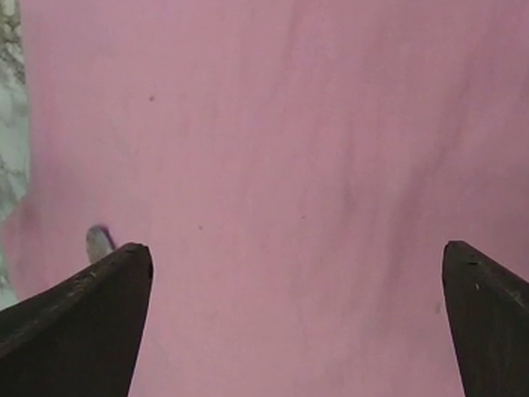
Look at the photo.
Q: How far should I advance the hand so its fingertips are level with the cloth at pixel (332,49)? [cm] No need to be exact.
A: 14
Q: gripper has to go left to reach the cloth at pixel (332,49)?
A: No
